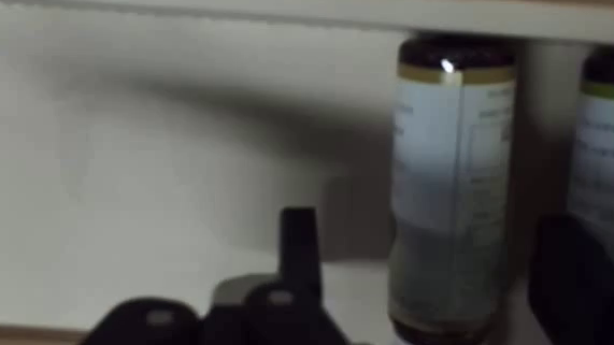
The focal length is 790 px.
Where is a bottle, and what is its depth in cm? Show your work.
Pixel: (455, 177)
Edge pixels: (392, 218), (505, 225)
Size in pixels = √((505 − 392)² + (225 − 218)²) = 113 px
Real size ≈ 2.4 cm
Distance = focal length × real size ÷ size in pixels = 790 × 2.4 ÷ 113 = 16.8 cm
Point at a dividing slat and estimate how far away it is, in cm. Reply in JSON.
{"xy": [240, 1], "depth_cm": 16.2}
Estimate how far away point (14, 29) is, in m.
0.172
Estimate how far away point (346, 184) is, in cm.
18.4
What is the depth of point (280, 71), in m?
0.176
